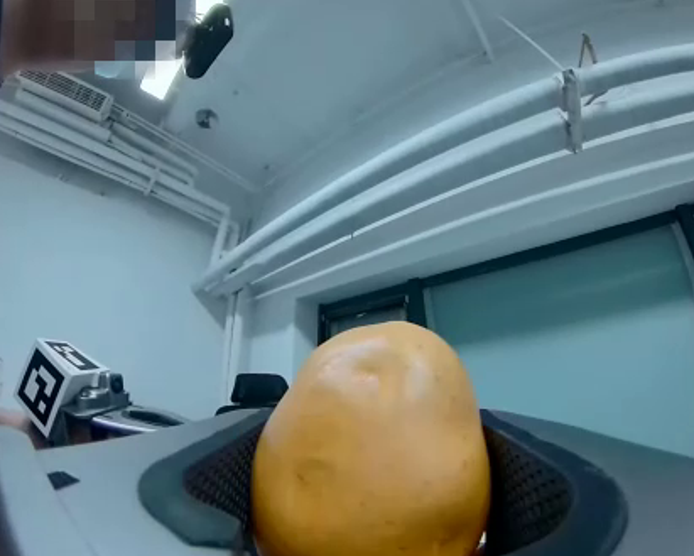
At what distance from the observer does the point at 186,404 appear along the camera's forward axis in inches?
85.39

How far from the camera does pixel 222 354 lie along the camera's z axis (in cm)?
261.8

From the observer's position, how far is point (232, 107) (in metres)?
2.12

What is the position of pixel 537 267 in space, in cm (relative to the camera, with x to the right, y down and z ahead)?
(116.2, -7.0, 130.8)

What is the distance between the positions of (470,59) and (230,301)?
3.15 meters

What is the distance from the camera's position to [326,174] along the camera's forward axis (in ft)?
7.42

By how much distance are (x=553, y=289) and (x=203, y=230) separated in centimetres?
333.4

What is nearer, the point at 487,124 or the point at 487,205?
the point at 487,124

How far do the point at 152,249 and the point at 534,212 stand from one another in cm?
319.4

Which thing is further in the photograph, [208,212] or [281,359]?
[208,212]

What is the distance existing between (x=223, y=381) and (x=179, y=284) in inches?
42.82

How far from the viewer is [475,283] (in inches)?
61.57

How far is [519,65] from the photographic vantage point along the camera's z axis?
1.22 metres

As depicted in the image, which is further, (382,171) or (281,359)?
(281,359)

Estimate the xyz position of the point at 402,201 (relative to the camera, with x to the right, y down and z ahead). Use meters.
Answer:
(0.294, -0.412, 1.320)

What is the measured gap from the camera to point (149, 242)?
2299 millimetres

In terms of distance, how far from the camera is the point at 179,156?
2.39 m

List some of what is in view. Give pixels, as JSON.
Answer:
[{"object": "yellow-orange potato", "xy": [372, 487]}]
